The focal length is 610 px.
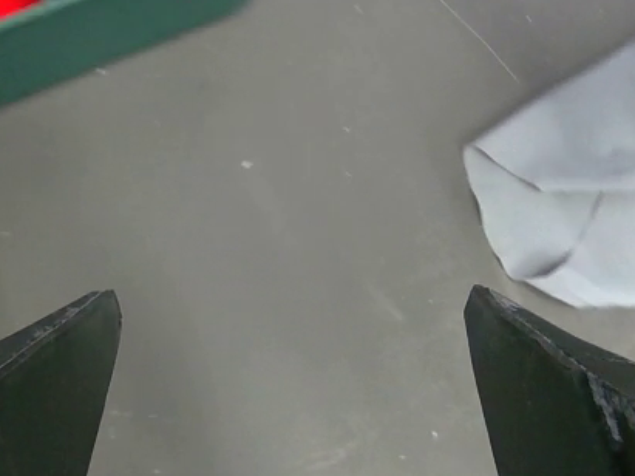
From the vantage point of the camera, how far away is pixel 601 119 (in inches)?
14.71

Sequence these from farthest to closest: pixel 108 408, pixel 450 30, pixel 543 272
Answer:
pixel 450 30
pixel 543 272
pixel 108 408

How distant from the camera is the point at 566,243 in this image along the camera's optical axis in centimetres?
35.8

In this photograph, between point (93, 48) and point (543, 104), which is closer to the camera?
point (93, 48)

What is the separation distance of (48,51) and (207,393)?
0.204 m

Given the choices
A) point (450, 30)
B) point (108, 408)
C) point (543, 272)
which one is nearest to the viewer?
point (108, 408)

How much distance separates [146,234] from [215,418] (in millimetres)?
110

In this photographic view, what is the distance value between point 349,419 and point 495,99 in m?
0.208

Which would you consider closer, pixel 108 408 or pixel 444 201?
pixel 108 408

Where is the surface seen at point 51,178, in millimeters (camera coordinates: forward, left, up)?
(345, 156, 35)

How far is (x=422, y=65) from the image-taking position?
0.373 m

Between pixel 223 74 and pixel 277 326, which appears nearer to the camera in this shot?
pixel 277 326

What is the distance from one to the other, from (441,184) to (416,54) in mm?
84

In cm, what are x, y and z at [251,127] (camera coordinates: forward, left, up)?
(35.9, 4.0, 6.6)

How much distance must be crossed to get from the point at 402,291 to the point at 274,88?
5.62 inches

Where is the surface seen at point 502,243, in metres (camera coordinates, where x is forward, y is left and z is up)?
(0.356, -0.107, -0.003)

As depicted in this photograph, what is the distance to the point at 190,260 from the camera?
34.2 cm

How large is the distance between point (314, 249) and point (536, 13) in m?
0.208

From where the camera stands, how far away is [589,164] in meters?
0.368

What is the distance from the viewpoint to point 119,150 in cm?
35.1

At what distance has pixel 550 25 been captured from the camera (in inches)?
15.11

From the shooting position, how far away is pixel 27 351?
99 millimetres

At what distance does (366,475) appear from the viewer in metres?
0.328
